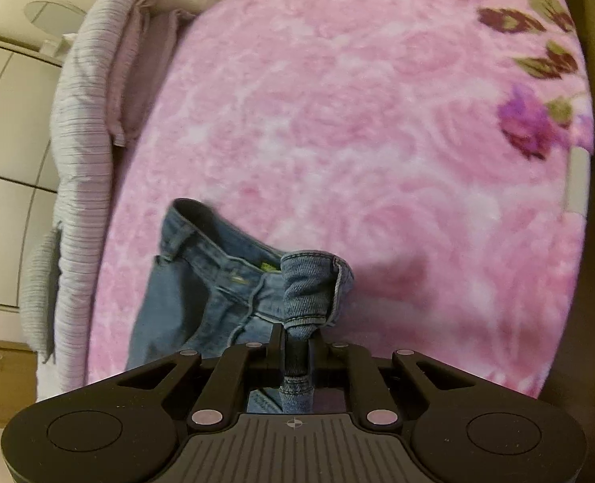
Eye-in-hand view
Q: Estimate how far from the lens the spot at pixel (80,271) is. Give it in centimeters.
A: 61
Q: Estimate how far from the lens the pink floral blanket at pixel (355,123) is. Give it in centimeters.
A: 26
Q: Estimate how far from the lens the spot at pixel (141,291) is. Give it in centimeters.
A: 46
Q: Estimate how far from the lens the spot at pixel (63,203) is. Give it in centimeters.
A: 59
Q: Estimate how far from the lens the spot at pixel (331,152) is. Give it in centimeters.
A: 27
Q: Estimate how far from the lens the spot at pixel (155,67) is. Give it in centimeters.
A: 64
